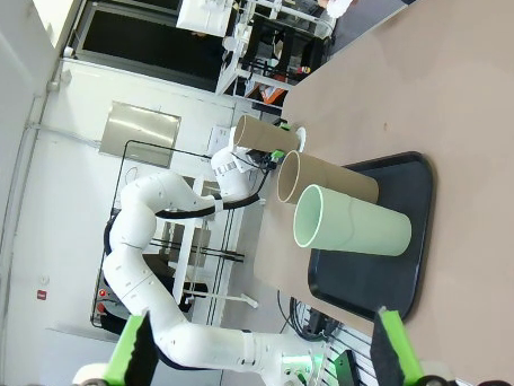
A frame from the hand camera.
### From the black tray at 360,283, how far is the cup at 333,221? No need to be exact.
around 8 in

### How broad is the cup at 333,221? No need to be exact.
around 3 in

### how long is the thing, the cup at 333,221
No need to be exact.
around 7 in

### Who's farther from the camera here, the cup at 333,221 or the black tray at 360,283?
the black tray

